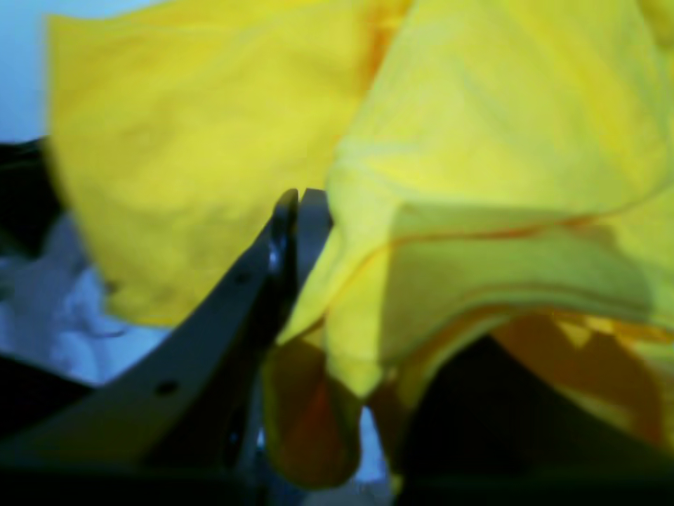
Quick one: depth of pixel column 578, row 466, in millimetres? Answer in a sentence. Its depth is about 46 millimetres.
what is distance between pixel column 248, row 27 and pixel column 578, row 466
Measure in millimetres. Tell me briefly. Estimated: 238 millimetres.
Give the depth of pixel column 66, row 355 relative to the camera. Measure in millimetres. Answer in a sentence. It's 356 millimetres away.
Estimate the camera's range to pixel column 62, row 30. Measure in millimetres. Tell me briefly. Around 247 millimetres.
